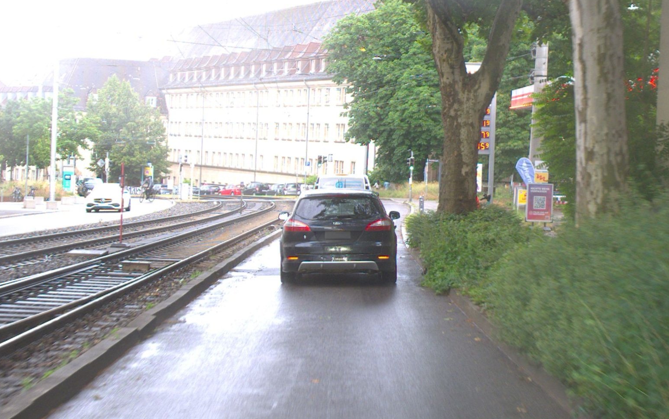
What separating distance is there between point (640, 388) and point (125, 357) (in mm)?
5981

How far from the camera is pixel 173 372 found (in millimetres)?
12402

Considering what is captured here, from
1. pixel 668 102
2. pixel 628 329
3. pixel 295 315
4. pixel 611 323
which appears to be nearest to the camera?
pixel 628 329

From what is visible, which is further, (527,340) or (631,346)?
(527,340)

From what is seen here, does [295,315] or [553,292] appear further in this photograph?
[295,315]

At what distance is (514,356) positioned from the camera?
13580 mm

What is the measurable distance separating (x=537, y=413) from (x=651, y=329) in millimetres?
2191

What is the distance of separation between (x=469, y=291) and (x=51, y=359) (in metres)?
7.76

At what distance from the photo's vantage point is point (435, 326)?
16.6 metres

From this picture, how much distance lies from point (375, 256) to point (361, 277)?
807 millimetres

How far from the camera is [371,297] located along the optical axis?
20677mm

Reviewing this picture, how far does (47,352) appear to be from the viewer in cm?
1370

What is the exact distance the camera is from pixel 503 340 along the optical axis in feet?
44.1

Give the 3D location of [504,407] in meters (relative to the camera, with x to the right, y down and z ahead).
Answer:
(1.19, 1.37, 10.32)

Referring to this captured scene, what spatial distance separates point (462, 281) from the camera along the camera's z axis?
67.5ft

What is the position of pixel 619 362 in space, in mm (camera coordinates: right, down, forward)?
(1634, 871, 8472)

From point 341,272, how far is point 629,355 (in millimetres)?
14415

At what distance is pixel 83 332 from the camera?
609 inches

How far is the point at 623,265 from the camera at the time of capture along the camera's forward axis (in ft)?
31.5

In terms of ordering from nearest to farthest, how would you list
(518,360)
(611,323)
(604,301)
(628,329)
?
(628,329), (611,323), (604,301), (518,360)

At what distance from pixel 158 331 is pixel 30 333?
1286 millimetres

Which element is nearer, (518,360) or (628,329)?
(628,329)

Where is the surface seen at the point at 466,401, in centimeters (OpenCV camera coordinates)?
(96, 139, 1075)
